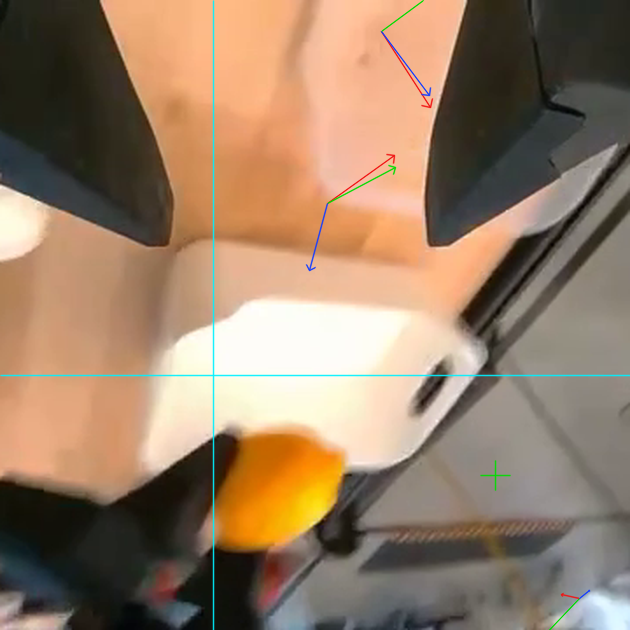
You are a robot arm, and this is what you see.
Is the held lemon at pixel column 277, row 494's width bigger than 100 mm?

no

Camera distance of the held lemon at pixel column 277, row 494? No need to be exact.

263 mm

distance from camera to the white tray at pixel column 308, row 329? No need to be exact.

419 mm

